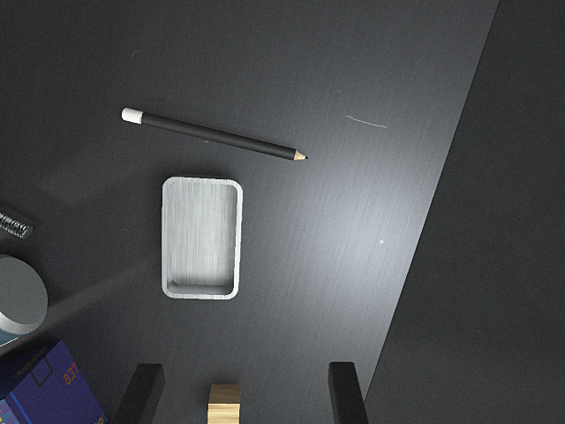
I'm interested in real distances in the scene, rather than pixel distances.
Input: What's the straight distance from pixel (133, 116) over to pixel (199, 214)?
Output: 7.5 centimetres.
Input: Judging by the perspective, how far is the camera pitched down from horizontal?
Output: 78°.
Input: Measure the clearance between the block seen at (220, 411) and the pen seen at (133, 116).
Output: 17.5 centimetres.
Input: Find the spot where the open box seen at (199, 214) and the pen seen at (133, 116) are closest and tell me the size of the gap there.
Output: 2.0 centimetres.
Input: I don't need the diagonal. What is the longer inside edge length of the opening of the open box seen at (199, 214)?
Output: 7.5 centimetres.
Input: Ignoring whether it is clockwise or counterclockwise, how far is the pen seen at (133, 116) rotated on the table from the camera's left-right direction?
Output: 14°.
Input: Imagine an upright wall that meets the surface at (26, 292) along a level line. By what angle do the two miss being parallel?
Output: 0°.
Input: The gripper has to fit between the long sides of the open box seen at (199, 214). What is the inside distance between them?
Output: 4.4 centimetres.
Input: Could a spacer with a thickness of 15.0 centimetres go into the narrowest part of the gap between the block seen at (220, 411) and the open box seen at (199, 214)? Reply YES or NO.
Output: NO.
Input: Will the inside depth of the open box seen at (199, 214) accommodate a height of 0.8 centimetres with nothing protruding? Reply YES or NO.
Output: YES.
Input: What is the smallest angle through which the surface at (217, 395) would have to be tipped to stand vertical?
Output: 0°.
